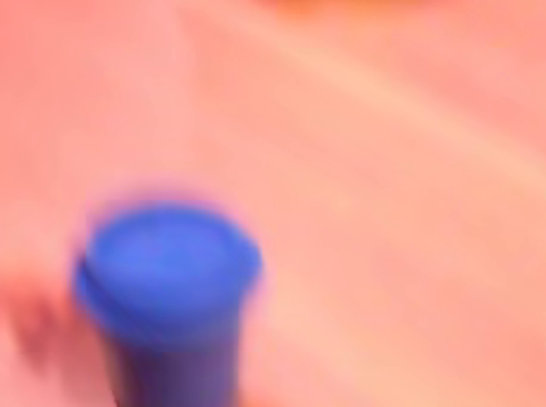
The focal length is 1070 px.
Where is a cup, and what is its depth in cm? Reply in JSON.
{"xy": [168, 272], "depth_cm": 19.3}
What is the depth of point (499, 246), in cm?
26.4
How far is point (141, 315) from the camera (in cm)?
18.8
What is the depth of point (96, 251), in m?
0.198
